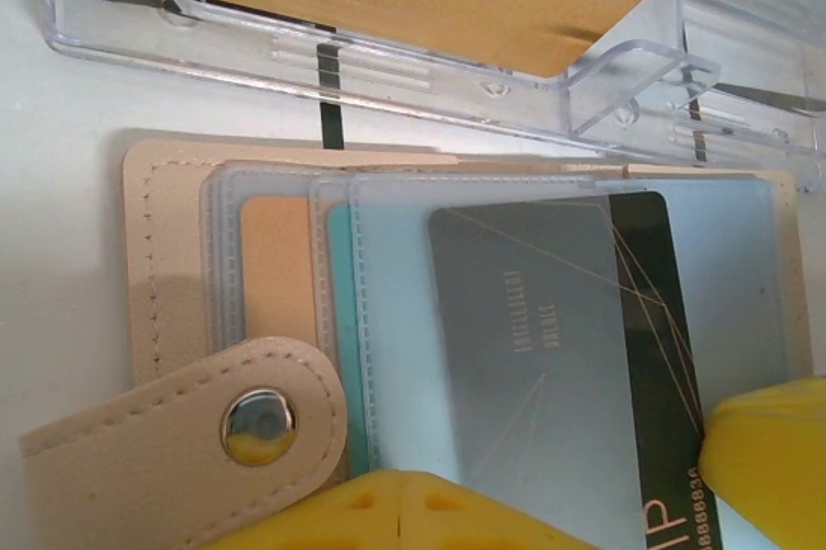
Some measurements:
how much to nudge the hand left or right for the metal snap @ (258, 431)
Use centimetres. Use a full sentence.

The sideways correction needed to align the end effector with the metal snap @ (258, 431) is 2.0 cm left.

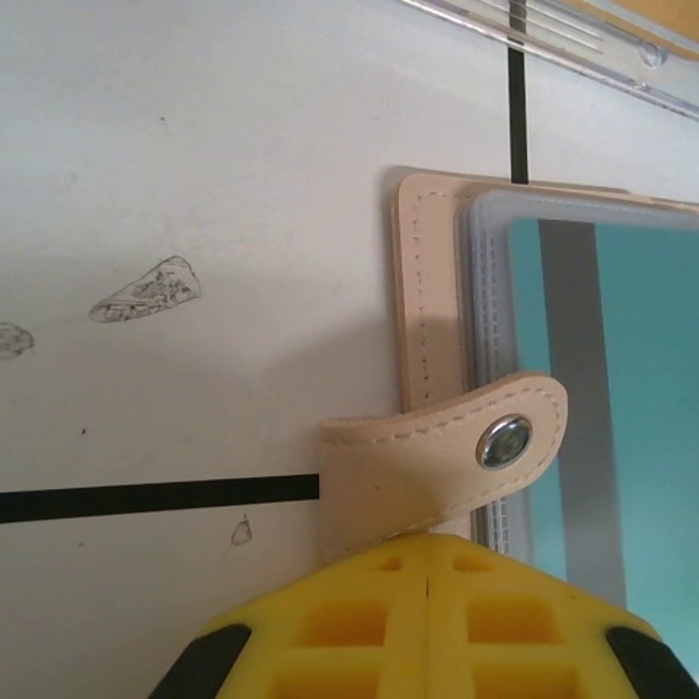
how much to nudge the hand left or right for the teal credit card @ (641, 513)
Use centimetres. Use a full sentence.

The sideways correction needed to align the end effector with the teal credit card @ (641, 513) is 3.9 cm right.

